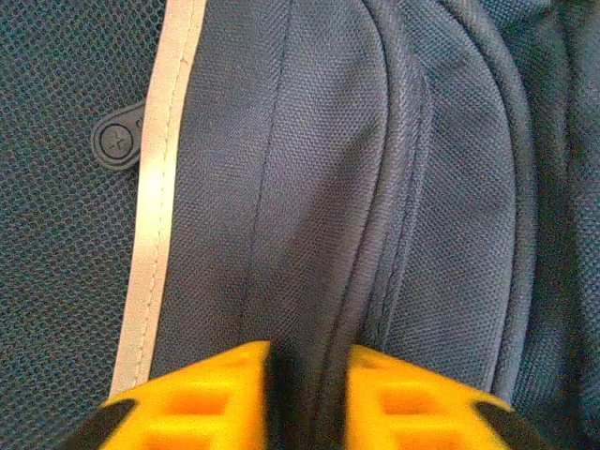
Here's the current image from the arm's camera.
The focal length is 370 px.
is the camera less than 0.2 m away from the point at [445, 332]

yes

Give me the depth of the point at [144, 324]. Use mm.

96 mm

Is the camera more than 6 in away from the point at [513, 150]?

no

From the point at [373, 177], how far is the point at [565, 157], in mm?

48 mm

